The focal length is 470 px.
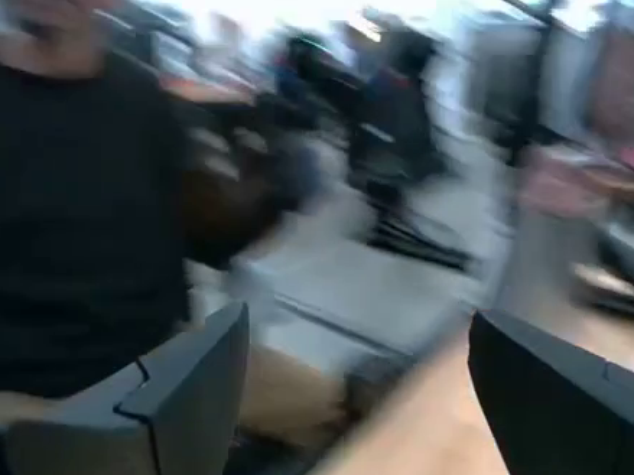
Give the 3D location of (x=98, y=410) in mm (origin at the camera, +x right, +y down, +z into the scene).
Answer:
(-28, 22, 59)

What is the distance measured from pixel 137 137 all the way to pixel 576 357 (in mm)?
626

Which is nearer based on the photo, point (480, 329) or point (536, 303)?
point (480, 329)

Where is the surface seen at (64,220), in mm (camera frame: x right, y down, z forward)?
(-307, -21, 569)

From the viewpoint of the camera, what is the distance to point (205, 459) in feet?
0.253

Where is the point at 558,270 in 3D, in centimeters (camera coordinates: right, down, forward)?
(30.3, 4.2, 58.6)

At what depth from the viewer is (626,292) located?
728 millimetres

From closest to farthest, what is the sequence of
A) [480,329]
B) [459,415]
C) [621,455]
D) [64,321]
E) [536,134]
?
[621,455] → [480,329] → [459,415] → [64,321] → [536,134]

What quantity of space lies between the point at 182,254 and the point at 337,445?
0.391 meters

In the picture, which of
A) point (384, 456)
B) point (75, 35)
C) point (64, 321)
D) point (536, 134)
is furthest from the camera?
point (536, 134)

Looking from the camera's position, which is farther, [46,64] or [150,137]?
[150,137]

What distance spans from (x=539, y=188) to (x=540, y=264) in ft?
0.318

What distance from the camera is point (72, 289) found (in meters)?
0.592

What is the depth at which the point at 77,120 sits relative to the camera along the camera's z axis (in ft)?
1.862

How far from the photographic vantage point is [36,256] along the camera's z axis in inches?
22.33

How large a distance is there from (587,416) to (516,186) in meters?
0.590

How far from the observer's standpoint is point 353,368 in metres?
0.448

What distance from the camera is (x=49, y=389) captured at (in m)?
0.618

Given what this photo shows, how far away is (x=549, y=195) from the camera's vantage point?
57.4cm

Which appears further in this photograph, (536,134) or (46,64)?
(536,134)

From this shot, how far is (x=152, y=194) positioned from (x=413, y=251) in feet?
1.656

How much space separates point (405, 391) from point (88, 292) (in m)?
0.412

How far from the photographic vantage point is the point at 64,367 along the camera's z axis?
615mm
